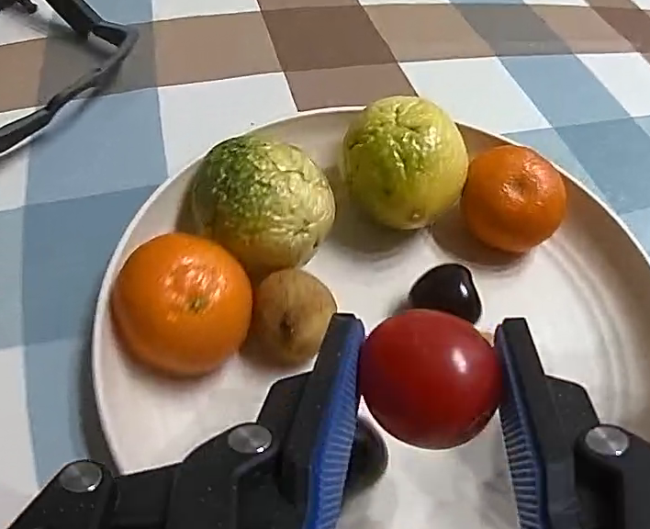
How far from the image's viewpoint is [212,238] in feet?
0.583

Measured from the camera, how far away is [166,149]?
0.239m

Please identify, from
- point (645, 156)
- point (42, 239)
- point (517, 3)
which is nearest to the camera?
point (42, 239)

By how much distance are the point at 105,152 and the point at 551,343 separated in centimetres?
20.1

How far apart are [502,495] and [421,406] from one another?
0.271 feet

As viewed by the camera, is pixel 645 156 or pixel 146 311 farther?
pixel 645 156

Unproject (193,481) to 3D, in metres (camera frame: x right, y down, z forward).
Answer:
(-0.020, 0.032, 0.078)

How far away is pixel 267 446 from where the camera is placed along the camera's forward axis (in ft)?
0.283

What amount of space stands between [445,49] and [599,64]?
11.1cm

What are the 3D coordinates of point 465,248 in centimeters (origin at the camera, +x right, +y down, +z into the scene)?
(5.5, -0.6, 21.9)

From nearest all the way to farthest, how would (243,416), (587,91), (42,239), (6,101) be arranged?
(243,416)
(42,239)
(6,101)
(587,91)

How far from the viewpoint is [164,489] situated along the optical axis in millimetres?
85

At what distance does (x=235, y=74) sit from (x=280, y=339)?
0.529 feet

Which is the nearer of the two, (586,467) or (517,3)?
(586,467)

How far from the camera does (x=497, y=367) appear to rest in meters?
0.110

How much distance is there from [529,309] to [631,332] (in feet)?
0.136

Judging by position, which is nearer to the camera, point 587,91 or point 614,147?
point 614,147

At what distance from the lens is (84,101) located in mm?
252

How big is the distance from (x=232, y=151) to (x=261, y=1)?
18.6 centimetres

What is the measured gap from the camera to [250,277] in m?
0.179

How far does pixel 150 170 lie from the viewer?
0.232m

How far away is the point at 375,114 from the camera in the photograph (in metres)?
0.196

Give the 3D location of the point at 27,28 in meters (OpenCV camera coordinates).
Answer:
(-0.185, -0.130, 0.283)
